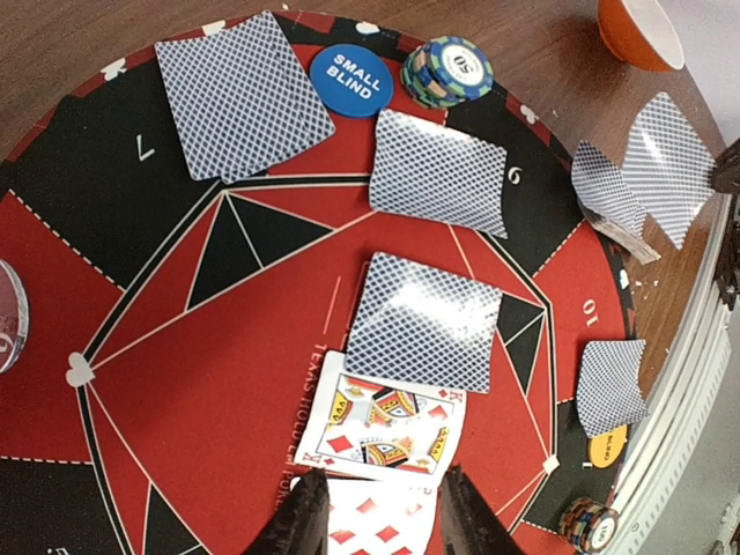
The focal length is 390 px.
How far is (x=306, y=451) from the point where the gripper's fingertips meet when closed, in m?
0.093

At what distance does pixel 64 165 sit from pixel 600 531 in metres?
0.404

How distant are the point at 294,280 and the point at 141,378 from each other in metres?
0.087

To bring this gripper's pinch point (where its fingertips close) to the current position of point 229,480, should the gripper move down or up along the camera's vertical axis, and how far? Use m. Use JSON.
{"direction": "down", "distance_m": 0.041}

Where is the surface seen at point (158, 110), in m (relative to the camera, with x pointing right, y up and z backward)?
(-0.111, 0.089, -0.158)

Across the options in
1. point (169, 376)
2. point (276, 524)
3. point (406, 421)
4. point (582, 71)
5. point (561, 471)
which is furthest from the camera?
point (582, 71)

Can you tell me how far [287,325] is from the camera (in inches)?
7.04

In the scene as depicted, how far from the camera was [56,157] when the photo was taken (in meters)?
0.138

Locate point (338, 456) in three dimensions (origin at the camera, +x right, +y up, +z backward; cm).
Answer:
(-2.1, -8.2, -17.9)

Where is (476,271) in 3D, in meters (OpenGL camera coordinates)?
(0.055, 0.010, -0.218)

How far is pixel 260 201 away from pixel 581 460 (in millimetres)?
278

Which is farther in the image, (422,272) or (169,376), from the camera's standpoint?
(422,272)

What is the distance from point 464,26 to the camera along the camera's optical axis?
232 millimetres

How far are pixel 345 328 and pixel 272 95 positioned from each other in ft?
0.400

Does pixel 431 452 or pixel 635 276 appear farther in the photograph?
pixel 635 276

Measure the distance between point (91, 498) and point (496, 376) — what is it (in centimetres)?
23.3

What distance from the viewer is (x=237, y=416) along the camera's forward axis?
168 millimetres

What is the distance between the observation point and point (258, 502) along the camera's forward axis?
0.551 feet

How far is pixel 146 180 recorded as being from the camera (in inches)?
6.16

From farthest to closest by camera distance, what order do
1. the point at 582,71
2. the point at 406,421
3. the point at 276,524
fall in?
the point at 582,71 → the point at 406,421 → the point at 276,524

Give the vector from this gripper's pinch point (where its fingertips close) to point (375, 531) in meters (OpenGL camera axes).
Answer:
(-0.004, -0.077, -0.087)

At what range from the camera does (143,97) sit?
0.509 ft

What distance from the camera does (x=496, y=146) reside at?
0.221 meters

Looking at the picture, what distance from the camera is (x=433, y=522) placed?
195 millimetres

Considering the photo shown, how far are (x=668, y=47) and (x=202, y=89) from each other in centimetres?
43.7

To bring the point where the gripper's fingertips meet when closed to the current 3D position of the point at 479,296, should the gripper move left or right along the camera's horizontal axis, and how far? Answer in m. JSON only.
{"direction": "right", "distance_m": 0.054}
